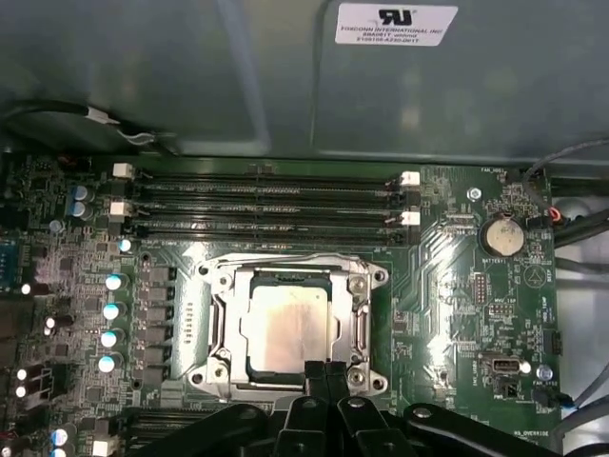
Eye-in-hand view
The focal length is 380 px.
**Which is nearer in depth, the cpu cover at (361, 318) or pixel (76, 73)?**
Pixel (76, 73).

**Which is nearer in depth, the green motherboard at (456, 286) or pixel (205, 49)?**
Pixel (205, 49).

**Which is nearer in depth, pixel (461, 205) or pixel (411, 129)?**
Pixel (411, 129).

